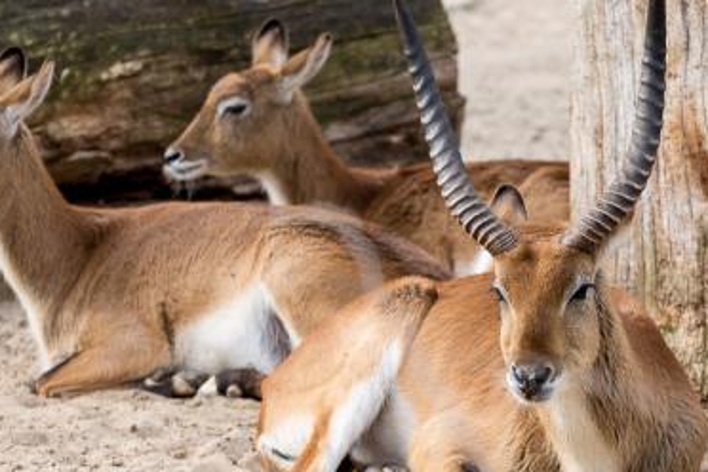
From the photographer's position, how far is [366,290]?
15782mm

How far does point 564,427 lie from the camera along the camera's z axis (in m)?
12.0

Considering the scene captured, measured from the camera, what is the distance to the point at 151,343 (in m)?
16.4

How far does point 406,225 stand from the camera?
60.7 ft

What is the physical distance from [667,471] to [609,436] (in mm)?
287

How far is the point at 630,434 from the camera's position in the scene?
39.9ft

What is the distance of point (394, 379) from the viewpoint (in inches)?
521

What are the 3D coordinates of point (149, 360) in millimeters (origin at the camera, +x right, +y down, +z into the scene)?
(-770, 469, 16286)

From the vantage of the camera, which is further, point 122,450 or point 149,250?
point 149,250

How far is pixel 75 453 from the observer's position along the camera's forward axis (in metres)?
13.8

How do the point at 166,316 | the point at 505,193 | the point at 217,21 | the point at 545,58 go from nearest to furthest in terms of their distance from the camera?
the point at 505,193 < the point at 166,316 < the point at 217,21 < the point at 545,58

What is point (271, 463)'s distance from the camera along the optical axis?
1334cm

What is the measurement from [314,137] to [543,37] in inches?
448

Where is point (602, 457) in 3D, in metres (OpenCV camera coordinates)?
(0.69, 0.62, 12.06)

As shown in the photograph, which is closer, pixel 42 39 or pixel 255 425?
pixel 255 425

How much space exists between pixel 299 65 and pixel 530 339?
26.5ft

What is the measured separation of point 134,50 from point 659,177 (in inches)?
227

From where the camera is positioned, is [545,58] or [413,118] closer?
[413,118]

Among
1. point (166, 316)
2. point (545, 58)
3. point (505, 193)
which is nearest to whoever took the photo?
point (505, 193)

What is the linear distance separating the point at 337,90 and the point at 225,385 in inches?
181

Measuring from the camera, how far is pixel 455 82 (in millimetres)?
20590

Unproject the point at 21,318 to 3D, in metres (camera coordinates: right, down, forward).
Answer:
(-1.39, 0.35, 18.13)

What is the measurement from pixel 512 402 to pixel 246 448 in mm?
1596
